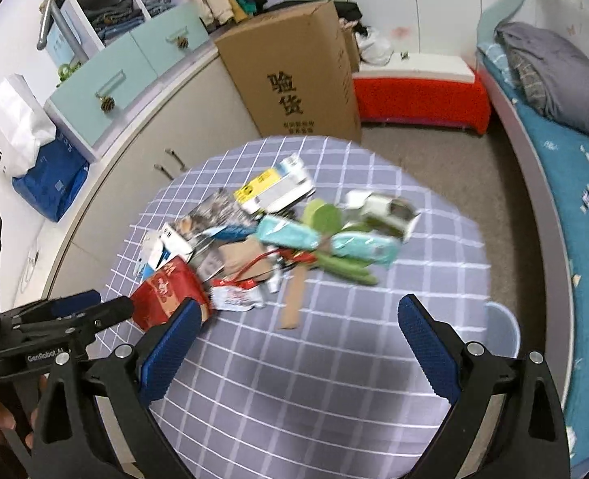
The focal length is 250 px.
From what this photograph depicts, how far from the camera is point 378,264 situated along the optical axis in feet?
0.84

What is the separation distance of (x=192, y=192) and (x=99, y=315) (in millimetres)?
329

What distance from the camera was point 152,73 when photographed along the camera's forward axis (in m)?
0.65

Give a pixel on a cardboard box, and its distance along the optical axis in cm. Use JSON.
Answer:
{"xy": [299, 70], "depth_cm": 79.9}

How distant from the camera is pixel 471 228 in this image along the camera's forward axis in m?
0.24

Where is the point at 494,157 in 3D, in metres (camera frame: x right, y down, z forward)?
(1.104, -0.438, 1.000)

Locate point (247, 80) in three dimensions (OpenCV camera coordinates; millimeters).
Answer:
(-203, -667, 885)

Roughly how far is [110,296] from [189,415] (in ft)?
0.91

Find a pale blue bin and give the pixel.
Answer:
[500,330]

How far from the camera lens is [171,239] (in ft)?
1.00

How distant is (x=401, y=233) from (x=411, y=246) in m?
0.03

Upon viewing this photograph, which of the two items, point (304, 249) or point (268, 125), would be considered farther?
point (268, 125)

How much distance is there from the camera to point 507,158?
3.164 ft

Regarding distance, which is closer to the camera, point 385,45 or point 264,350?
point 264,350

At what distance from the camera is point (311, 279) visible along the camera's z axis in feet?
0.89

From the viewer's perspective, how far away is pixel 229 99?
936mm

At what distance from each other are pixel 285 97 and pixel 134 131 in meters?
0.63

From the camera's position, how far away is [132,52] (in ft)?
1.76

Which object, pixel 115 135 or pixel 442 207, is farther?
pixel 115 135
